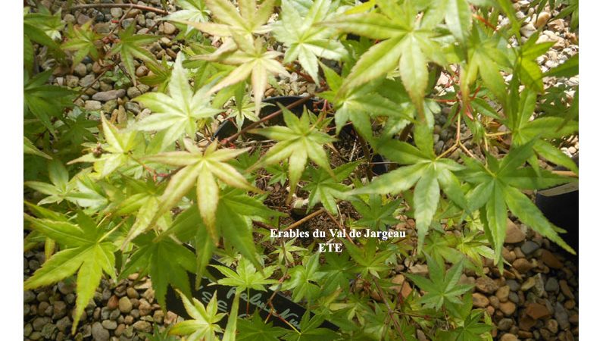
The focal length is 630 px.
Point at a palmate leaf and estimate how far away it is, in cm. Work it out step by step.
Position in the image: (198, 177)
Opposite edges: (125, 241), (246, 148)
Size in pixels = sqrt((246 - 125)^2 + (241 - 148)^2) = 153 px
True size ≈ 8.5 cm
Distance from the camera = focal length * true size / size in pixels = 630 * 8.5 / 153 = 35.0 cm
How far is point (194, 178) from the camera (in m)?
0.352
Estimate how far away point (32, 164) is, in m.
0.502
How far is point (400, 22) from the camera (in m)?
0.334
